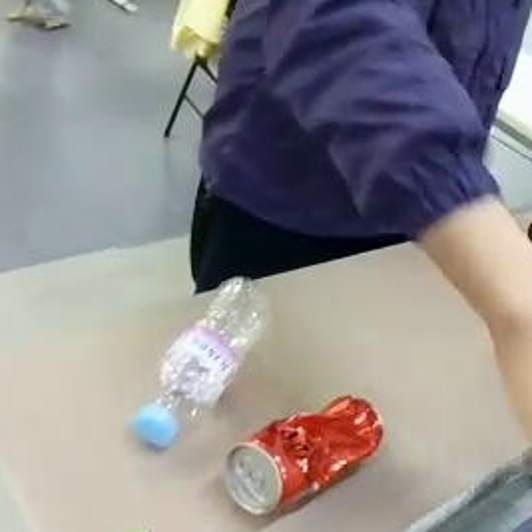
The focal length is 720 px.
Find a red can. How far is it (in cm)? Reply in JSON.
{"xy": [301, 453], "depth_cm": 50.7}
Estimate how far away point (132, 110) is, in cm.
305.2
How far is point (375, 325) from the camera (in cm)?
72.1
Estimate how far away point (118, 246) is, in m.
2.274
